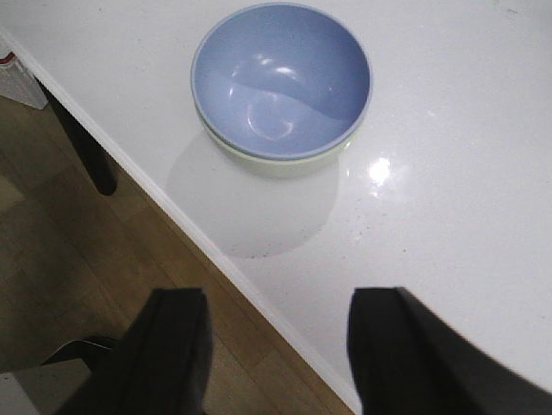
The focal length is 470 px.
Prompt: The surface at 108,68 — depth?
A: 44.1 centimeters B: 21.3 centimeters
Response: A: 44.1 centimeters

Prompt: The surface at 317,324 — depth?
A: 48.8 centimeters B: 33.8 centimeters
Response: B: 33.8 centimeters

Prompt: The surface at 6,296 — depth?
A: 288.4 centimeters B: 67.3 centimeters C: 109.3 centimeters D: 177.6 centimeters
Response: C: 109.3 centimeters

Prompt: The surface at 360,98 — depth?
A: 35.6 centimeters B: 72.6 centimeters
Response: A: 35.6 centimeters

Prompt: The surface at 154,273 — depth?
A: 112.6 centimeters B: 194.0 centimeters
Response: A: 112.6 centimeters

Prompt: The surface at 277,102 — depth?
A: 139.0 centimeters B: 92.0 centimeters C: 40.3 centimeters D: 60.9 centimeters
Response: C: 40.3 centimeters

